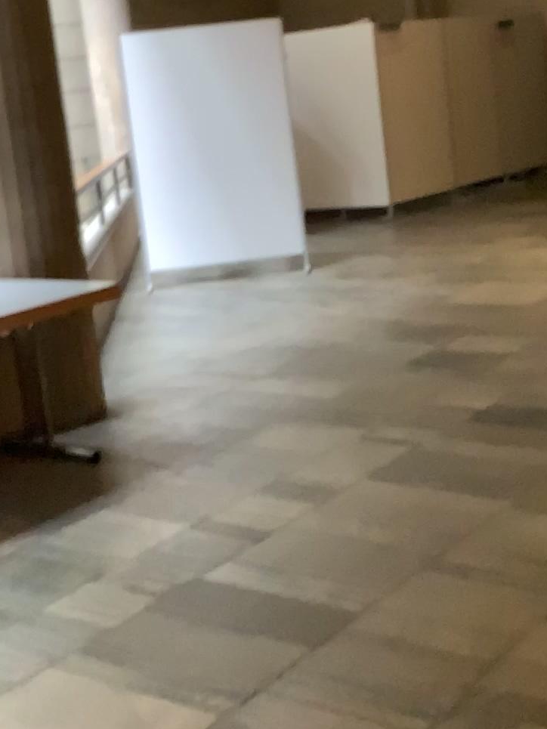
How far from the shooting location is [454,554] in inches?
146

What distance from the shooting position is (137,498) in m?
4.50

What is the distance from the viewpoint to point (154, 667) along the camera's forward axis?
3.21 m

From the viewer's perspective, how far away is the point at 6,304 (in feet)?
15.4

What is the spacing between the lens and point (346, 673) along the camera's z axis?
305cm

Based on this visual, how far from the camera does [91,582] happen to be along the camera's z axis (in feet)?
12.5

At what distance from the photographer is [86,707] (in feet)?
9.97

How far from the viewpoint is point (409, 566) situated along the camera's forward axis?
3.66m
